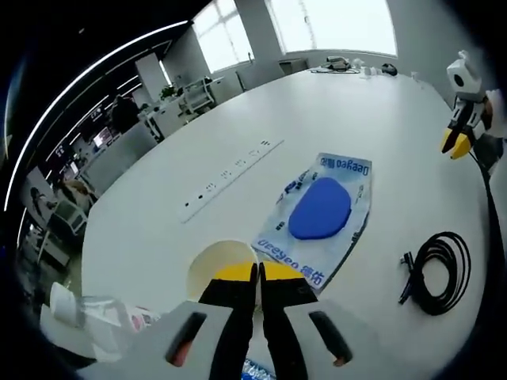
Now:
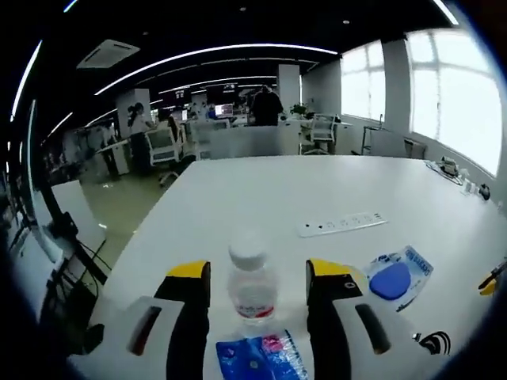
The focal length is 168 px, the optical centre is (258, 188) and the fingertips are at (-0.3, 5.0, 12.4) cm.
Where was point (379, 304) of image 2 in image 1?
[320, 250]
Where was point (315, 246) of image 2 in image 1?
[202, 223]
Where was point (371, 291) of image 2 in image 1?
[299, 241]
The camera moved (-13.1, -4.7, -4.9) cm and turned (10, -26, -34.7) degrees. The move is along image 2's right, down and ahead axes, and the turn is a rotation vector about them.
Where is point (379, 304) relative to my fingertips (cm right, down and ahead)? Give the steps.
In image 1: (320, 250)
Lens distortion: too large to triangulate
Estimated depth ≈ 17.5 cm
Right of the camera ≈ 20.7 cm
Down from the camera ≈ 19.8 cm
Offset = (right, down, depth) − fingertips = (20.7, 19.8, 17.5) − (-0.3, 5.0, 12.4) = (21.0, 14.8, 5.1) cm
Would closing now pinch that exact spot? no
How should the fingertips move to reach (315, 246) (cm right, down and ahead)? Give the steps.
In image 1: (202, 223)
Lens distortion: too large to triangulate
Estimated depth ≈ 33.6 cm
Right of the camera ≈ 12.5 cm
Down from the camera ≈ 12.7 cm
Offset = (right, down, depth) − fingertips = (12.5, 12.7, 33.6) − (-0.3, 5.0, 12.4) = (12.8, 7.7, 21.2) cm
Would closing now pinch that exact spot? no
